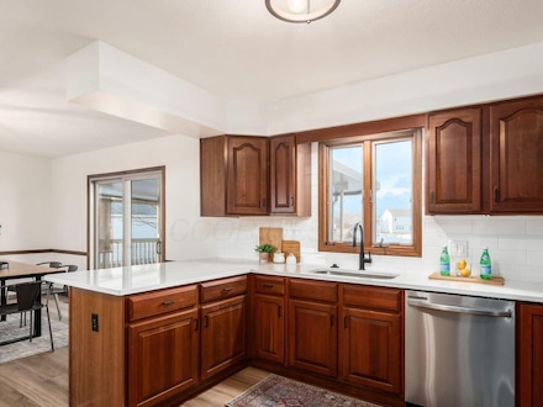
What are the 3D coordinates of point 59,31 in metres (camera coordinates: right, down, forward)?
(-1.32, -1.06, 2.33)

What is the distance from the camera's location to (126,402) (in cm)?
215

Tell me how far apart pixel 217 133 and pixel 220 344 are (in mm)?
1969

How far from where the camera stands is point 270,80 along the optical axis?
3285mm

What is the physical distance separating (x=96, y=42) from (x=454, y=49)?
2421 mm

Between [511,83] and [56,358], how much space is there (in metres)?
4.40

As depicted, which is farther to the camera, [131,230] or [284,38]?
[131,230]

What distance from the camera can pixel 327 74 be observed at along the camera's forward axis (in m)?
3.17

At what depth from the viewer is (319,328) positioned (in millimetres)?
2939

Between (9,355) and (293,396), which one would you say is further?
(9,355)

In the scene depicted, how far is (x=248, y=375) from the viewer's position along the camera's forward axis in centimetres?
314

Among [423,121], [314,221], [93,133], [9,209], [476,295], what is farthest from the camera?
[9,209]

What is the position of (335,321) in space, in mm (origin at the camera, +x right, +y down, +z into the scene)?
(482, 912, 2874)

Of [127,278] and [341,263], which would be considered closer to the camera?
[127,278]

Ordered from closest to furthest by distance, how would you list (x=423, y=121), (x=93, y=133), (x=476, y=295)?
(x=476, y=295), (x=423, y=121), (x=93, y=133)

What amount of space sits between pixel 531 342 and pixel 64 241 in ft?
21.0

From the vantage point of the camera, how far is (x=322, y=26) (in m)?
2.41

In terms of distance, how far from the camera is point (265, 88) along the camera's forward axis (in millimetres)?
3454

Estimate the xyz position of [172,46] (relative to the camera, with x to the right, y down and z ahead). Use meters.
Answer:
(-0.68, -1.06, 2.59)

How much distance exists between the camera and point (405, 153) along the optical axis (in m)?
3.37

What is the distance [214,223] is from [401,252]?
6.81ft

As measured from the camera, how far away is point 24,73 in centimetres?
292

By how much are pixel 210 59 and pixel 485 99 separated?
197 centimetres
